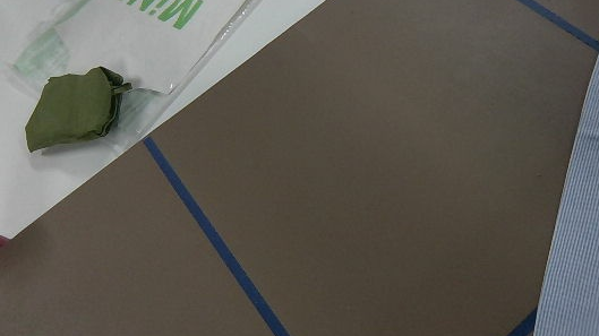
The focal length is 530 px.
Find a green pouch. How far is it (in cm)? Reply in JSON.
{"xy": [76, 110], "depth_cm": 70.6}
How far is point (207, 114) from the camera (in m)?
0.574
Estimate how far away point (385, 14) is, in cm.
59.1
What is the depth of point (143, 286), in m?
0.493
